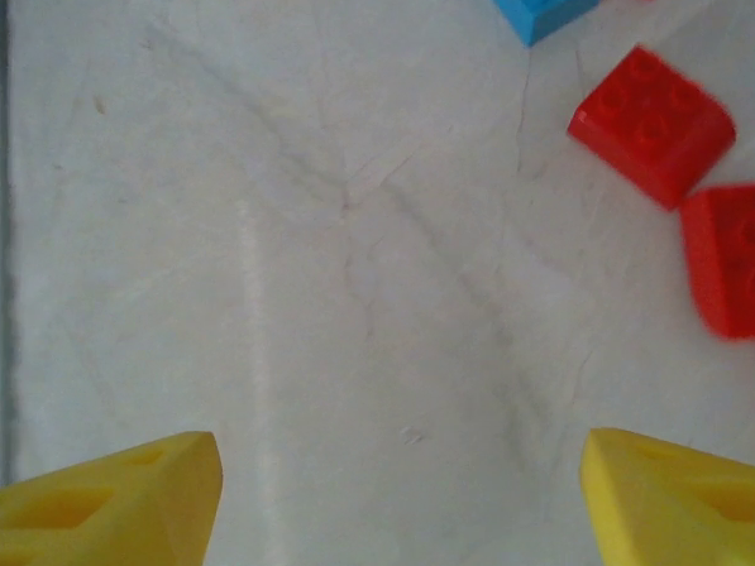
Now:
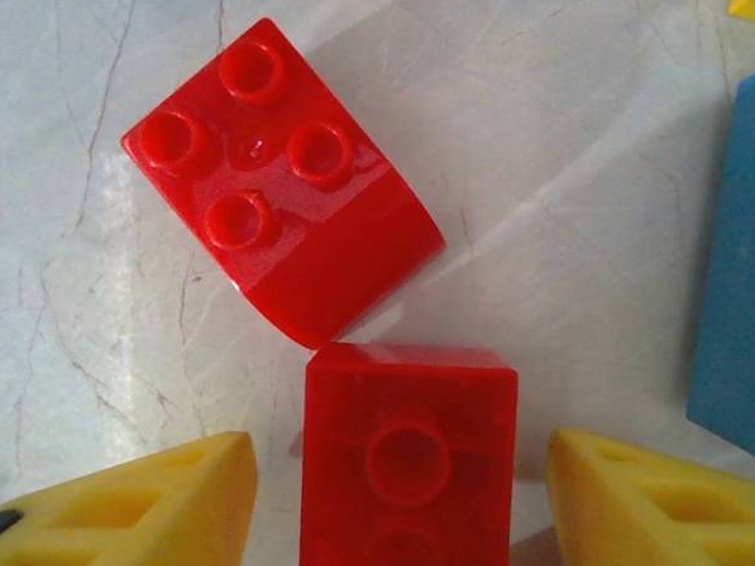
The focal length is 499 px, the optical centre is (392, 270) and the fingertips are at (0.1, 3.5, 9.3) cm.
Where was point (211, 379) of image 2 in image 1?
[607, 238]
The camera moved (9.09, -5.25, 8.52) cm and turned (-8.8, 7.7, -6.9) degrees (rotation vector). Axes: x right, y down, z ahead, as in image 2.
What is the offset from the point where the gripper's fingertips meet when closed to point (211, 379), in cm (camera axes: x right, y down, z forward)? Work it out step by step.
Match in image 1: (607, 238)
Lens distortion: small
With the camera's turn undone = (607, 238) rotated by (8.8, -7.7, 6.9) degrees = (541, 185)
Parallax in x = 541 - 211 = 330 px
Pixels from centre = 541 - 392 = 149 px
Depth = (focal length * move right - pixels from centre * move ahead) / parallax = (499 * 9.09 - 149 * 8.52) / 330 = (4535.91 - 1269.48) / 330 = 3266.43 / 330 = 9.9 cm
Right of the camera = (x - centre x) * depth / focal length = (211 - 392) * 9.9 / 499 = -3.6 cm
Down from the camera = (y - centre y) * depth / focal length = (379 - 270) * 9.9 / 499 = 2.2 cm
From the fingertips = (right, down, depth) - fingertips = (-3.6, 2.2, 9.9) - (0.1, 3.5, 9.3) = (-3.7, -1.3, 0.6) cm
Between the fingers? maybe
